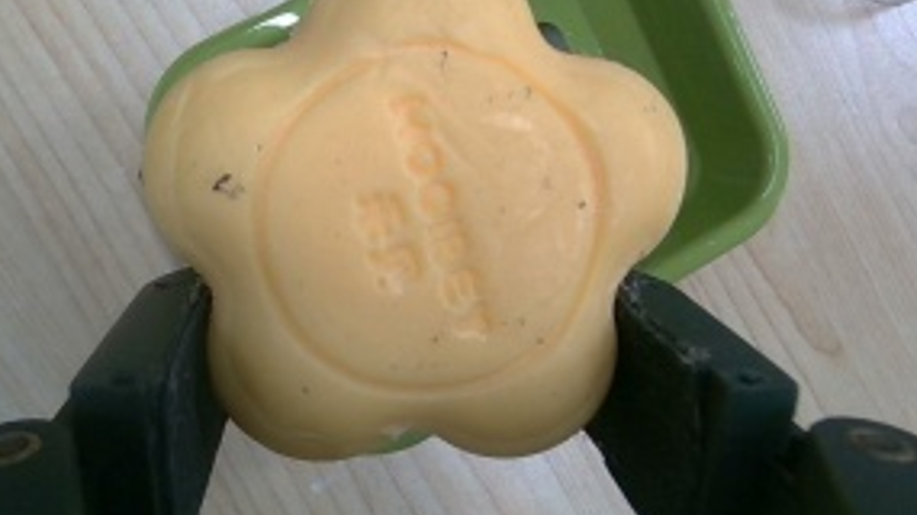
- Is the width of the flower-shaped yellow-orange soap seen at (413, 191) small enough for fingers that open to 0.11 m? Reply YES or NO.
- YES
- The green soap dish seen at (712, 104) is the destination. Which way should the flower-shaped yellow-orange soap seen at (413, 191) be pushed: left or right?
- right
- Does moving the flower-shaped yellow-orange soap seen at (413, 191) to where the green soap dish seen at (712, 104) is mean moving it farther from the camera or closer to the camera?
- farther
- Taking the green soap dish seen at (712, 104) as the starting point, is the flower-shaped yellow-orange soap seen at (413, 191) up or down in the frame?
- down
